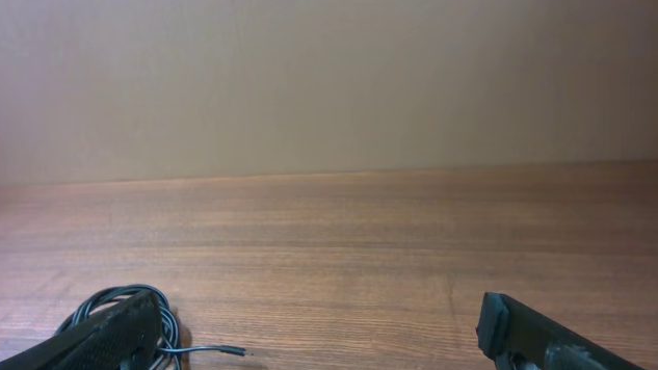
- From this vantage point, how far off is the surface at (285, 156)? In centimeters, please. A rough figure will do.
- around 64 cm
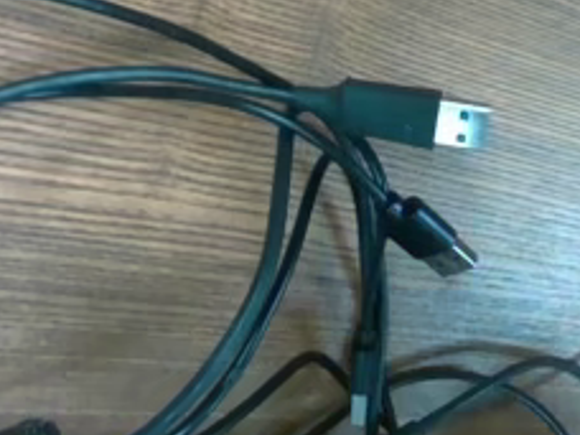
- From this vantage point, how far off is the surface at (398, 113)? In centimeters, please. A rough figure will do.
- around 25 cm
